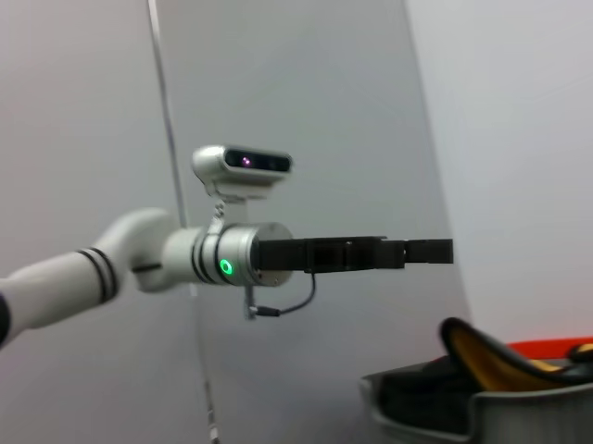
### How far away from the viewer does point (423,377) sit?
60.0 cm

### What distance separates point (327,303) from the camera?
75.0 cm

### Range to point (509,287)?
84.0 cm

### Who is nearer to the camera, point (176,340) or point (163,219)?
Point (163,219)

